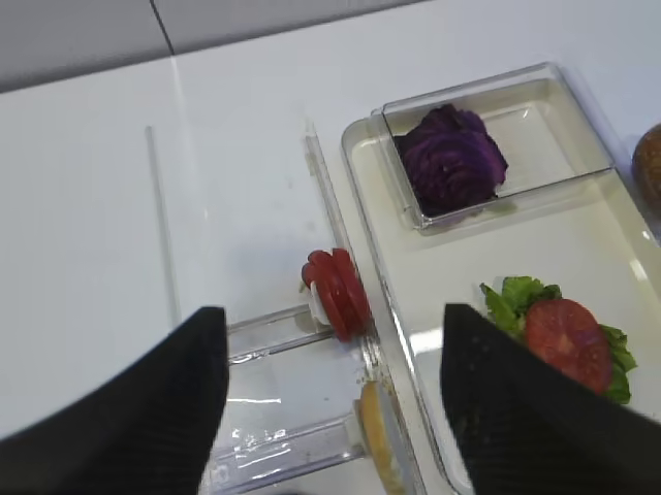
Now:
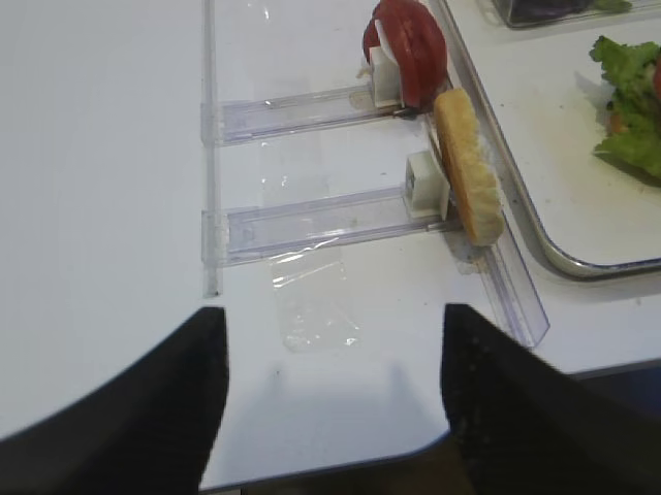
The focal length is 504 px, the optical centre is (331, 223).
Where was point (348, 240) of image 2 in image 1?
[303, 471]
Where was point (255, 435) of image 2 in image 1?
out of view
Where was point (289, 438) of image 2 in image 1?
out of view
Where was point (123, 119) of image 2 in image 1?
[103, 354]
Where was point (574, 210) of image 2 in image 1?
hidden
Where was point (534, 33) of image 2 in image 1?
[440, 239]
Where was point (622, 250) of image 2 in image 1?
hidden
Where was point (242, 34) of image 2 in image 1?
[196, 246]
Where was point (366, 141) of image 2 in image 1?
[311, 366]
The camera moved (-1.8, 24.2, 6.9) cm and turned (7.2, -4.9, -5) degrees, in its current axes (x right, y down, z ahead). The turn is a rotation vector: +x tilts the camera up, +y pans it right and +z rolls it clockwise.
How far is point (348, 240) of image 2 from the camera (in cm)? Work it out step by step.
Same point in image 1: (303, 471)
Lens distortion: small
Corrected for the turn = (303, 471) rotated by (-7.2, 4.9, 5) degrees = (320, 553)
Shift in y = 553 − 240 = 313 px
Pixels from centre = 553 − 223 = 330 px
Depth = (focal length × move down − pixels from centre × move ahead) / shift = (504 × 24.2 − 330 × 6.9) / 313 = (12196.8 − 2277) / 313 = 9919.8 / 313 = 31.7 cm
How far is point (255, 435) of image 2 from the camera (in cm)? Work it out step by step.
Same point in image 1: out of view, so can't triangulate
Depth by eye ≈ 26.1 cm
